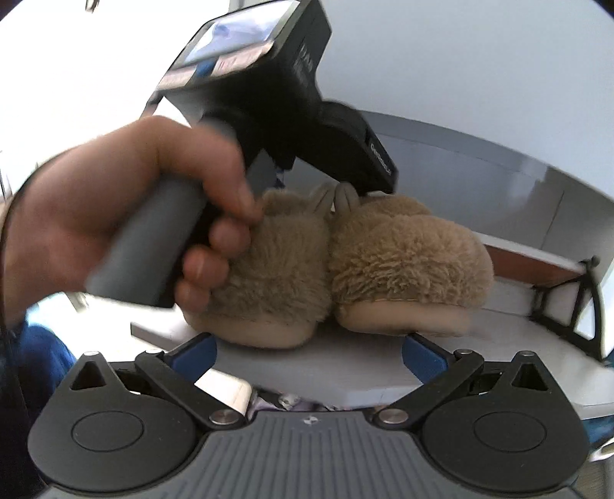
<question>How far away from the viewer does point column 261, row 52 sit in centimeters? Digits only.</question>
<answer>8.9</answer>
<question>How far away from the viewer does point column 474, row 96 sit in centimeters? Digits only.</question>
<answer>17.1</answer>
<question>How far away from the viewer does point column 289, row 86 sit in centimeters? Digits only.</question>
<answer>10.0</answer>
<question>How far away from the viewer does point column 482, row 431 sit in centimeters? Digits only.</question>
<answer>4.5</answer>
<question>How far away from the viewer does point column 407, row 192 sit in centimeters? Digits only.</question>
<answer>39.1</answer>
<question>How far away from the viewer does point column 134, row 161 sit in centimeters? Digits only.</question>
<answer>8.5</answer>
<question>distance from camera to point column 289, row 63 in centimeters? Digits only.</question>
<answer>9.2</answer>
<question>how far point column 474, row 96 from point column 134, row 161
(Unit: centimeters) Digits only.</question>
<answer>23.5</answer>
